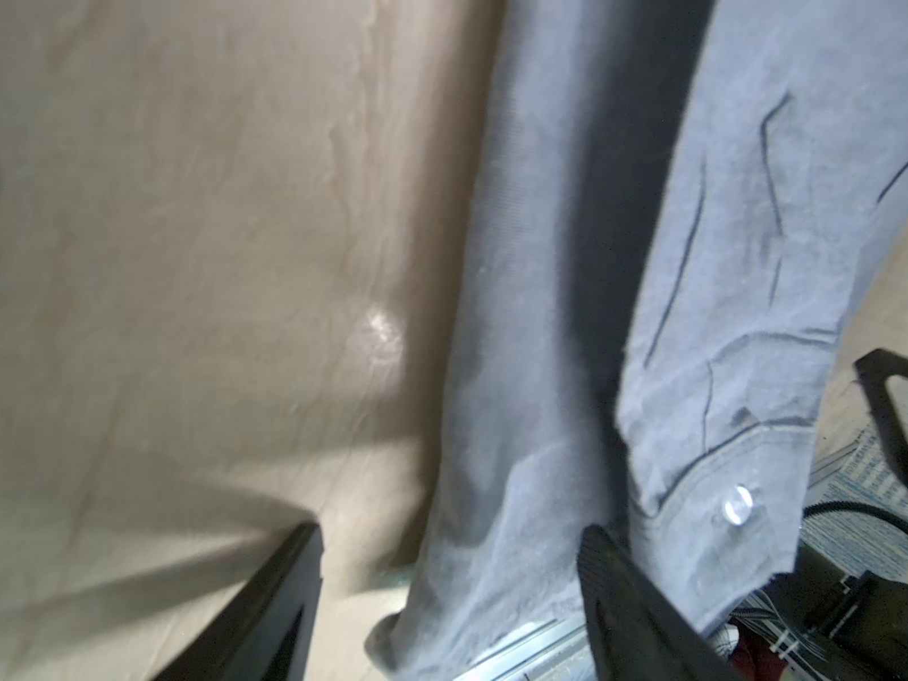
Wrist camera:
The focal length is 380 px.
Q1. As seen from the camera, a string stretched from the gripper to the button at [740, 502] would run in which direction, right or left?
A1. Right

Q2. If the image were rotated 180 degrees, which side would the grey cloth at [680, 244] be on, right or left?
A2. Left

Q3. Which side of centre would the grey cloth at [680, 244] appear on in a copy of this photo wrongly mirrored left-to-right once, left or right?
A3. Left

